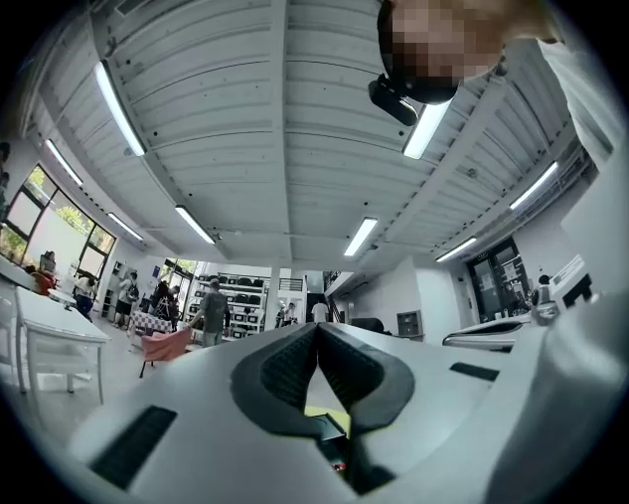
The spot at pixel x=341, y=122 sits 1.19 metres from the camera.
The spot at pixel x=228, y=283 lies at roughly 3.28 metres from the camera.
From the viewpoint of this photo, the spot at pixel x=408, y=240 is 3.08 metres away.
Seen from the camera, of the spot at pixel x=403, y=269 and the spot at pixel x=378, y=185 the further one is the spot at pixel x=403, y=269.
